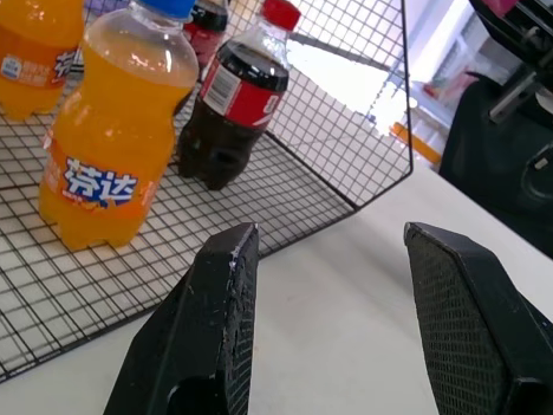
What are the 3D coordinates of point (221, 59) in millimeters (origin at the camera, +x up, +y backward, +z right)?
(106, -334, -39)

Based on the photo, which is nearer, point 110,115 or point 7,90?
point 110,115

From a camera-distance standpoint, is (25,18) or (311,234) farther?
(311,234)

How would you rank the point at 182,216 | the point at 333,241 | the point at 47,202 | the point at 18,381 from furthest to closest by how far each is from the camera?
the point at 333,241 > the point at 182,216 > the point at 47,202 > the point at 18,381

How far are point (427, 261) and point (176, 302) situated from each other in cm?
4.9

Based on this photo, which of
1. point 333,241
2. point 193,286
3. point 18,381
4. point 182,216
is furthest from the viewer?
point 333,241

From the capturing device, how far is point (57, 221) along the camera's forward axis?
0.846ft

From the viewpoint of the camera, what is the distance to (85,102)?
0.754 feet

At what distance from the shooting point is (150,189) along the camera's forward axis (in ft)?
0.86

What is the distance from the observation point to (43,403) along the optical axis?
19.3cm

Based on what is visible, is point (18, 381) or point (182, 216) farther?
point (182, 216)

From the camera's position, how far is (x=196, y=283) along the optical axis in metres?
0.07

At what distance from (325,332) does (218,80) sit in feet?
0.63

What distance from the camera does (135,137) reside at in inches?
9.27

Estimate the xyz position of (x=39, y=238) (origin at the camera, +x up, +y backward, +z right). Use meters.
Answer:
(-0.017, -0.263, -0.133)

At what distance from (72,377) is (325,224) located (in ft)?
0.86

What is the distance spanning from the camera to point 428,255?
9.0 centimetres

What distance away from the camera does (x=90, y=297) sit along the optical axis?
249mm

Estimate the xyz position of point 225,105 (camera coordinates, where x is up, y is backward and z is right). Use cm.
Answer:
(7.4, -34.0, -3.7)

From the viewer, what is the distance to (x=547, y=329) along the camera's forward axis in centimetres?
6.4

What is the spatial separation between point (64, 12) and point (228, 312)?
0.29 m

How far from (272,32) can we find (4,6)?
6.70 inches

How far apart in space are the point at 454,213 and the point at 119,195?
0.50 metres
